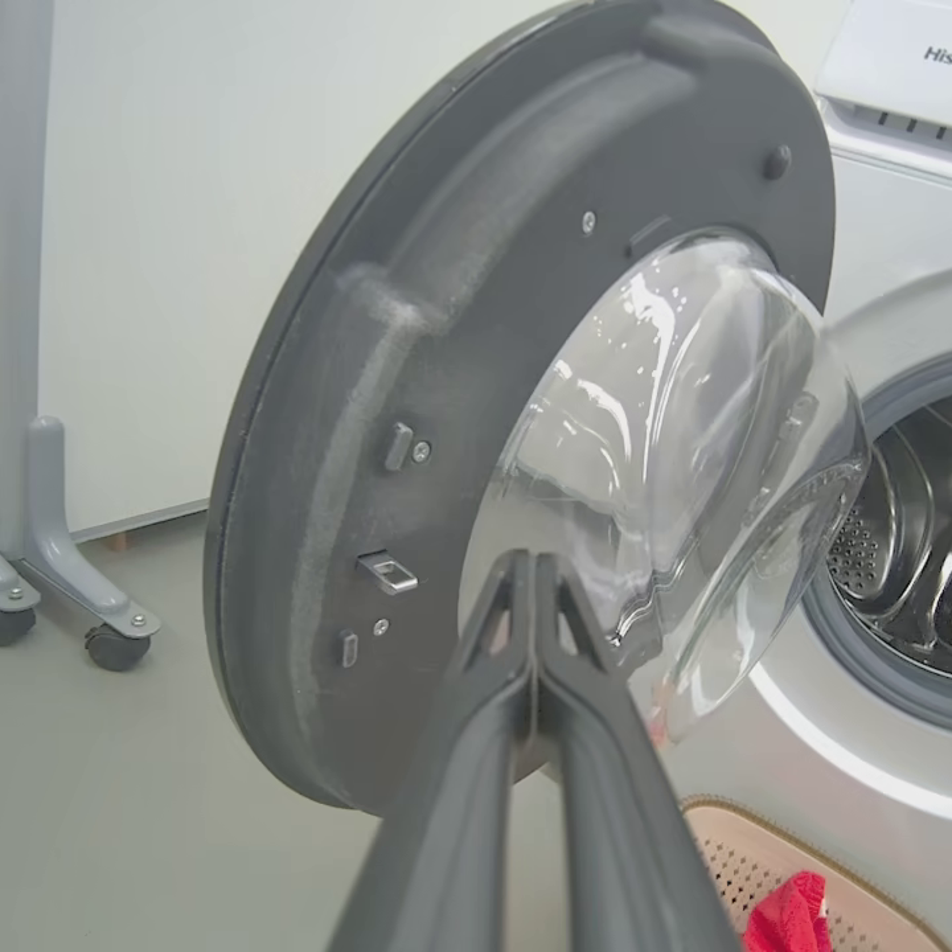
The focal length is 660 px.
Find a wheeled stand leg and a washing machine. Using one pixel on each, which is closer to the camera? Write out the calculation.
Wheeled stand leg: pixel (118, 639), depth ≈ 71.6 cm
Washing machine: pixel (942, 685), depth ≈ 56.4 cm
Compare the depths: 56.4 < 71.6
Answer: washing machine
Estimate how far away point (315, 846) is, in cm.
60.4
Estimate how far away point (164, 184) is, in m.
0.71
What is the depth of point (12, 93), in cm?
60.9
